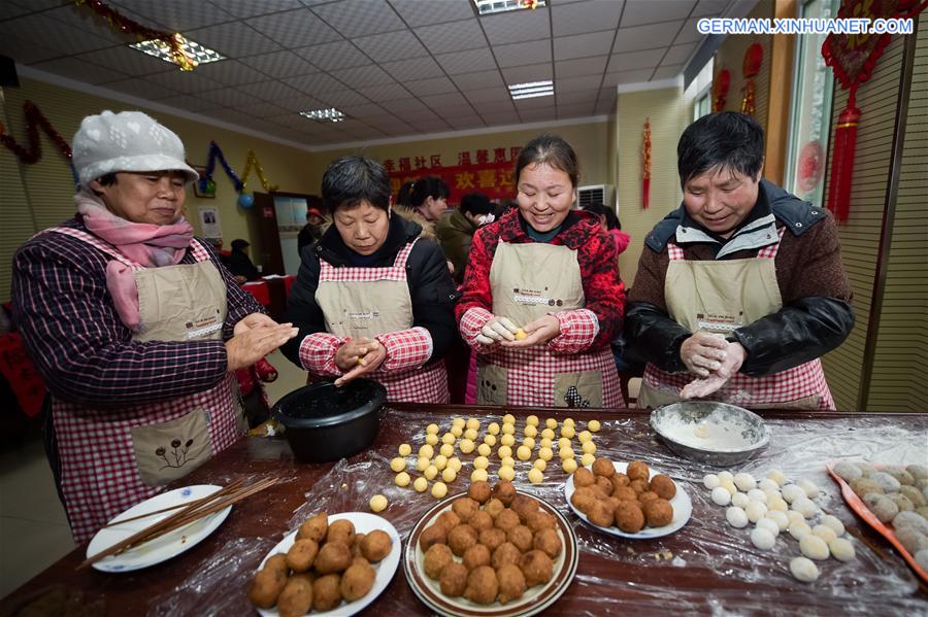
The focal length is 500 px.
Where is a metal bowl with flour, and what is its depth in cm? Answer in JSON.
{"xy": [710, 431], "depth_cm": 98.4}
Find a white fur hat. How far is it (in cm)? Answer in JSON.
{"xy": [126, 146], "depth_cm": 100.6}
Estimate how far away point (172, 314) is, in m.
1.066
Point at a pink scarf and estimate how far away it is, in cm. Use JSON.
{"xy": [132, 249], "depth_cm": 103.2}
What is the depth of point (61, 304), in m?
0.907
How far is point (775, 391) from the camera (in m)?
1.121
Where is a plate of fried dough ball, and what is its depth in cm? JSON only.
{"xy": [628, 499], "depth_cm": 76.7}
